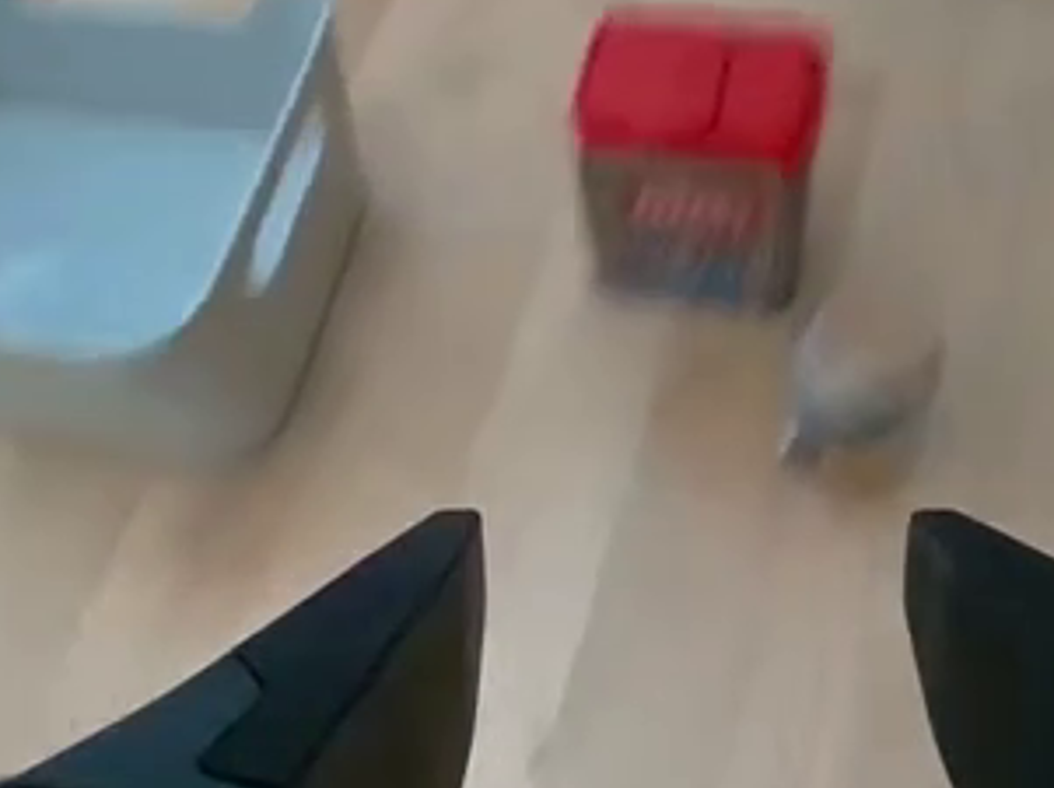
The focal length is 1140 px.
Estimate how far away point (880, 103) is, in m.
0.393
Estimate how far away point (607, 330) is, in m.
0.357
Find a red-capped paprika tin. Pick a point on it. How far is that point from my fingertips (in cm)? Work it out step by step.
Where the fingertips would meet: at (689, 577), depth ≈ 11.0 cm
Red-capped paprika tin: at (702, 92), depth ≈ 29.6 cm
Forward = object depth - fingertip depth = 29.6 - 11.0 = 18.6 cm
Right of the fingertips ≈ 2.1 cm
Down from the fingertips ≈ -9.4 cm
Total distance = sqrt(forward^2 + right^2 + down^2) = sqrt(18.6^2 + 2.1^2 + (-9.4)^2) = 20.9 cm
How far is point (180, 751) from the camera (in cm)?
6.0
